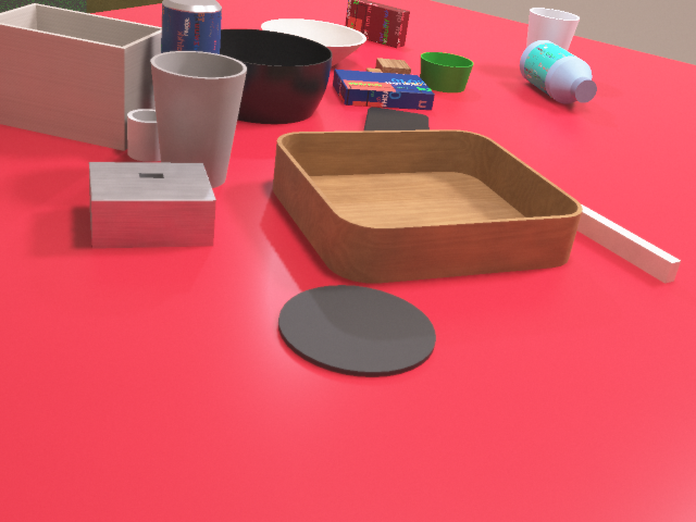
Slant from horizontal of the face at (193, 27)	90 degrees
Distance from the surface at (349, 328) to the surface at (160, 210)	17 centimetres
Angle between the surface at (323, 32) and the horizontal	47 degrees
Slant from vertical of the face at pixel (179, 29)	0 degrees
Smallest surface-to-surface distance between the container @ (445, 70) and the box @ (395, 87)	2 centimetres
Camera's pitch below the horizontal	28 degrees
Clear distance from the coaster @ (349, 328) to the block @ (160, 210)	9 centimetres
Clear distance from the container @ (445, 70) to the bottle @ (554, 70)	9 centimetres
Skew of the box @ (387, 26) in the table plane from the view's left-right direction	33 degrees
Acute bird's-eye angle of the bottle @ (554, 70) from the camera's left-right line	75 degrees
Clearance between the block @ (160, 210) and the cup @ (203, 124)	3 centimetres
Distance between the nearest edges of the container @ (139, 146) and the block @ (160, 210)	9 centimetres
